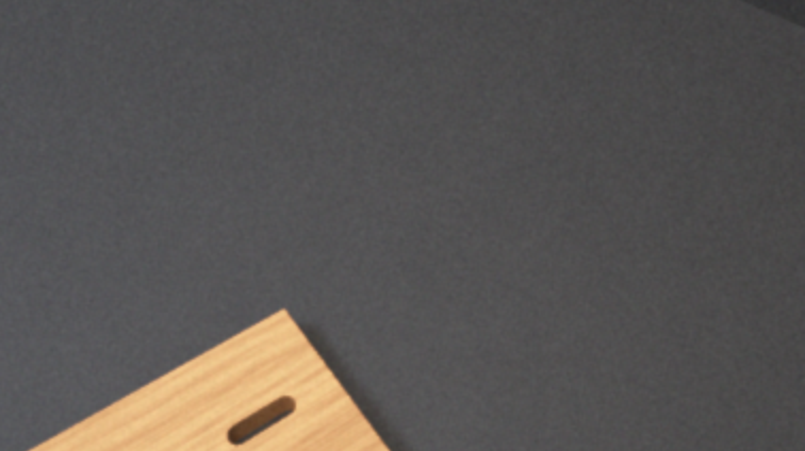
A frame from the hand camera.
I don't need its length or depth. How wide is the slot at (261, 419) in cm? 1.0
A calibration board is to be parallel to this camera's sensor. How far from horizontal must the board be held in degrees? 42
